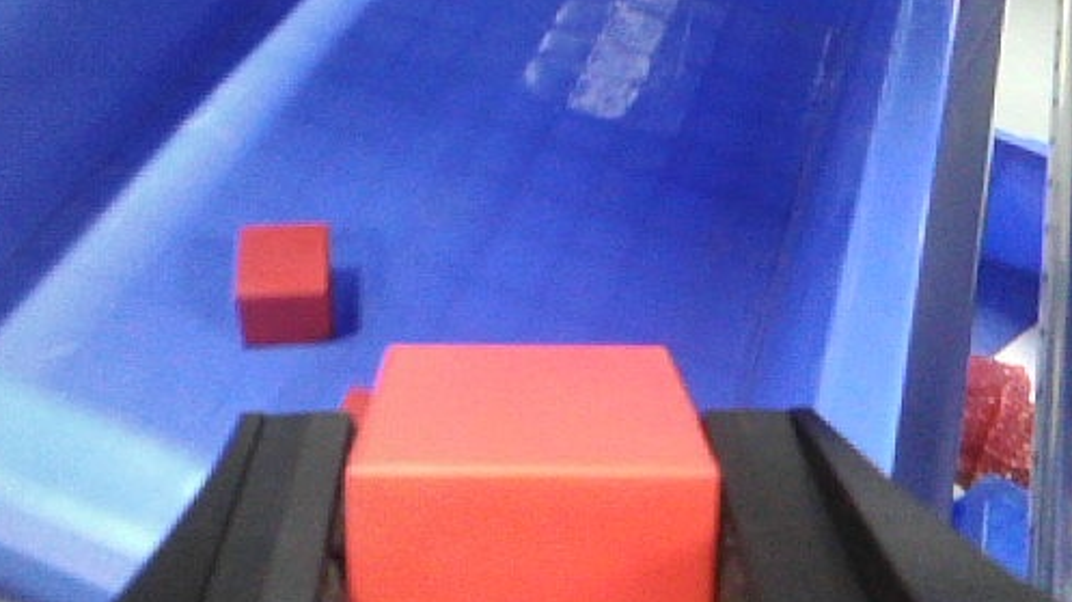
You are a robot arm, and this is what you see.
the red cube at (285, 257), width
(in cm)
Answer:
Maybe 3.5 cm.
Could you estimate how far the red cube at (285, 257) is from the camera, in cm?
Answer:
Approximately 42.0 cm.
